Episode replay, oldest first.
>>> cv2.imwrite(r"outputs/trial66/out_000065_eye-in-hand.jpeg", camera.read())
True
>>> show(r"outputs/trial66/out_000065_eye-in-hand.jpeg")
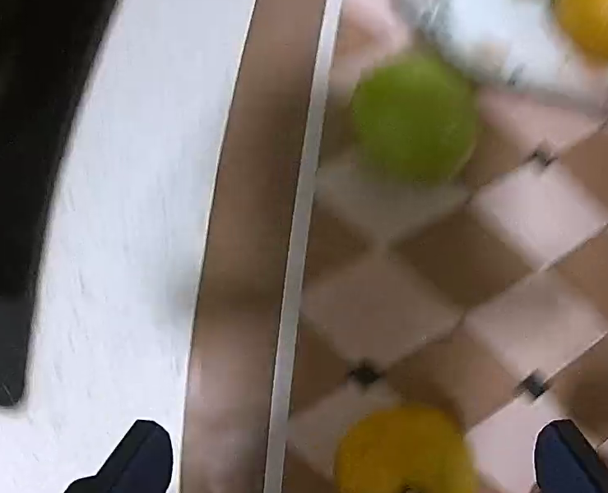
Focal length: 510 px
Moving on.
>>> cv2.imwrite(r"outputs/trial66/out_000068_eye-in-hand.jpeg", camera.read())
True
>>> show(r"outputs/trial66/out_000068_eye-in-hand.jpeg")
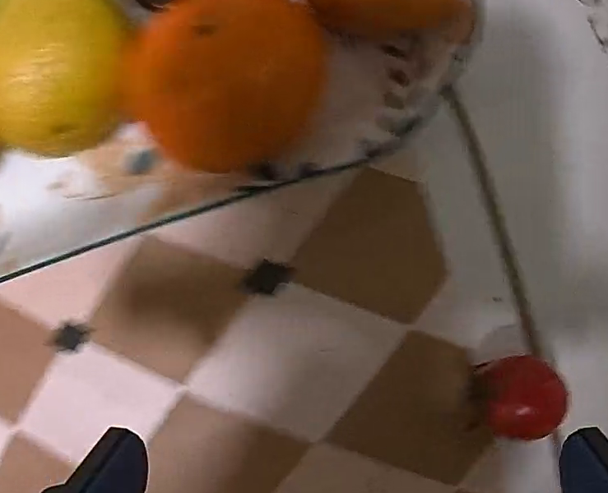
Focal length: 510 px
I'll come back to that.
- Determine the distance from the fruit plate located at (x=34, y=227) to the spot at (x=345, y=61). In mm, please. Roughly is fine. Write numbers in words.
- one hundred thirty-four millimetres
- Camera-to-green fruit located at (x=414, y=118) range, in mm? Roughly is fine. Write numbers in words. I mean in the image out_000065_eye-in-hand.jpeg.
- one hundred ninety-seven millimetres
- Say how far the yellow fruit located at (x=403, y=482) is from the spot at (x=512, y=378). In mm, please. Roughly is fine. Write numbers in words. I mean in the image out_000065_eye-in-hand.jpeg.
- eighty-two millimetres
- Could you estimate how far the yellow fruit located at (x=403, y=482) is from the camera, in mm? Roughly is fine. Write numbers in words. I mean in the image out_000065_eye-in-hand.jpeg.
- one hundred seventy millimetres
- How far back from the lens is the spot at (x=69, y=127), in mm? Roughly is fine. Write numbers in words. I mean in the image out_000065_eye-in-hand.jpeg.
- two hundred fifty-eight millimetres
